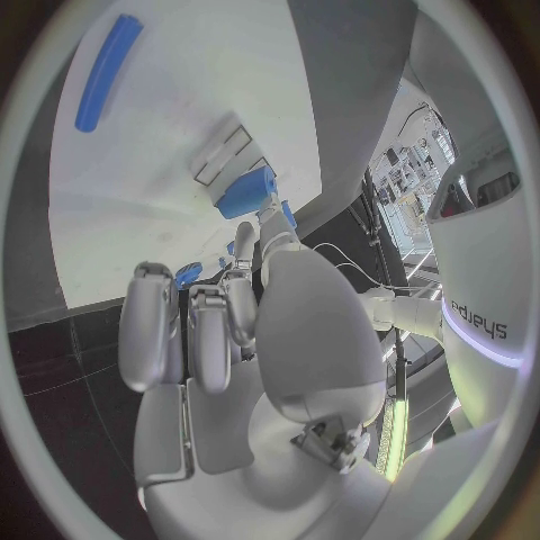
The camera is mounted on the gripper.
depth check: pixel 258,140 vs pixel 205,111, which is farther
pixel 258,140

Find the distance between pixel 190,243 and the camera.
224 mm

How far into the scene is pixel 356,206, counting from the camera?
700 mm

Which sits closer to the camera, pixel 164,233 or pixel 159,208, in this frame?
pixel 159,208

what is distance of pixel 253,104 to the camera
90 mm

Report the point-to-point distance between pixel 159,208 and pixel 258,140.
114 mm

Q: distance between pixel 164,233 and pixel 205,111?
132 mm

